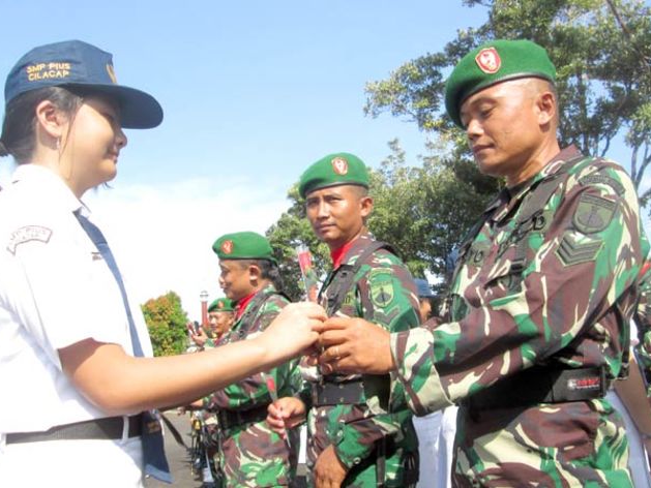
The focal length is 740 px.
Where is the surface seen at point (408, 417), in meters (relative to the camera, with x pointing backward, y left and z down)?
(-3.35, -0.38, 0.79)

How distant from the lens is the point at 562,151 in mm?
2308

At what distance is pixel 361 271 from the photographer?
3.59 m

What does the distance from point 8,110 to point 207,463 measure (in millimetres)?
7610

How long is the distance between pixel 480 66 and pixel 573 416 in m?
1.09

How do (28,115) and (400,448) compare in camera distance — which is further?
(400,448)

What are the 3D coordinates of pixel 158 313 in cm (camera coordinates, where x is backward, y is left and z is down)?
(-4044, 905, 380)

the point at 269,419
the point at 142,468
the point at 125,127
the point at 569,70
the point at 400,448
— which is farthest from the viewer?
the point at 569,70

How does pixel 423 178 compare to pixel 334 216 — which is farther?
pixel 423 178

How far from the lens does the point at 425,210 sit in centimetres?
2148

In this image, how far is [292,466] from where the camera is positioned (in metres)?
4.76

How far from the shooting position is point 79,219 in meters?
1.82

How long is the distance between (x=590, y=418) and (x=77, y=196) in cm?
147

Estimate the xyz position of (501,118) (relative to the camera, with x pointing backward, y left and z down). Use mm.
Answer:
(-2283, -547, -391)

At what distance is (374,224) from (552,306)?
21.7 m

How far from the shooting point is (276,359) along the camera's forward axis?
5.90ft

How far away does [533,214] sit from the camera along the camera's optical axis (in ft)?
6.81

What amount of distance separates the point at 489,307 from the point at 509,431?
0.37m

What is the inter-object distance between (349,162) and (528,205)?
2180 mm

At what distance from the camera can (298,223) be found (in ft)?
101

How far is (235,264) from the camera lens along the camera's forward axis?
5.64m

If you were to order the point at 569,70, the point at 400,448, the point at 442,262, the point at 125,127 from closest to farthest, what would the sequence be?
the point at 125,127, the point at 400,448, the point at 569,70, the point at 442,262

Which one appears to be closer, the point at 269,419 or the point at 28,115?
the point at 28,115
